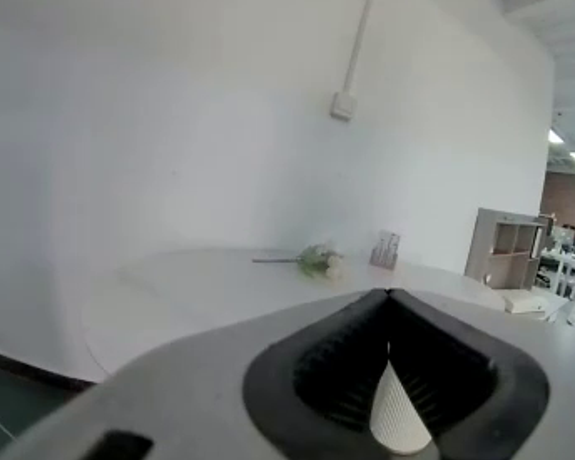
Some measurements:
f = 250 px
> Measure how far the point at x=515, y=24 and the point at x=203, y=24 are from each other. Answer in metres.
Approximately 2.084 metres.
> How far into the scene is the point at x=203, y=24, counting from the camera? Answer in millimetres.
Approximately 705 millimetres.
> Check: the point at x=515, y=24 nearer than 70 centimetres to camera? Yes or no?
No.
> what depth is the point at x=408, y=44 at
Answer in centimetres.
Approximately 84.6 centimetres.
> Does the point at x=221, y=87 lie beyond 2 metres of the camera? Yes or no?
No.
